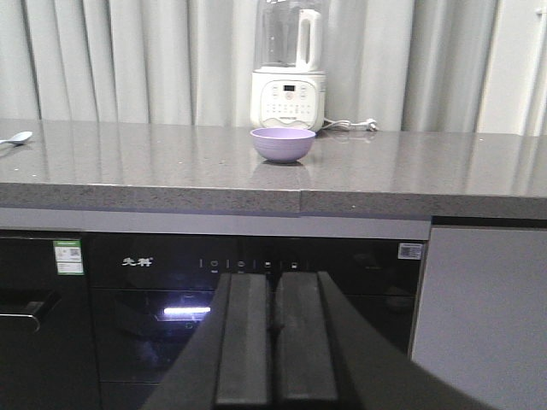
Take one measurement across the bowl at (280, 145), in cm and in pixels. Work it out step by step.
Actual span ≈ 11.5 cm
Endpoints: (254, 145), (311, 145)
Span in the image = 311 - 254 = 57 px
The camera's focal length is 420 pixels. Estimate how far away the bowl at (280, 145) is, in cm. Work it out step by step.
Distance = focal length * actual span / span in the image = 420 * 11.5 / 57 = 84.7 cm
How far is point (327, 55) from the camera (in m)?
1.252
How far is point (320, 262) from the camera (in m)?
0.757
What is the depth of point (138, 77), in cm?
128.3
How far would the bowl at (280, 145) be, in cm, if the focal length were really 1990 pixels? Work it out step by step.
Distance = focal length * actual span / span in the image = 1990 * 11.5 / 57 = 401.5 cm
